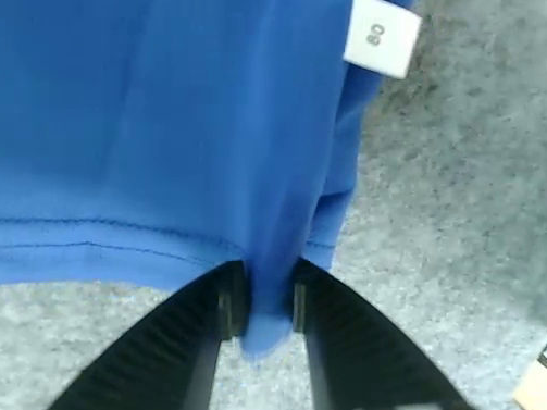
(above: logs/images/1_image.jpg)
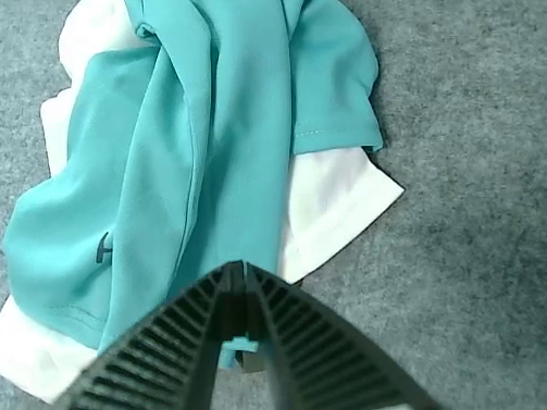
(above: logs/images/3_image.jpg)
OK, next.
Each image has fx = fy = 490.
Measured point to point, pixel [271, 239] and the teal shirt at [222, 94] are 7.6 cm apart.
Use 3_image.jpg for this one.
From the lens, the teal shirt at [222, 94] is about 23.2 cm away.
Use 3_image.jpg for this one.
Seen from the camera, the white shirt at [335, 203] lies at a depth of 25.7 cm.
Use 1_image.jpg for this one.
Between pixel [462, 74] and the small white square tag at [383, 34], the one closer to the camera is the small white square tag at [383, 34].
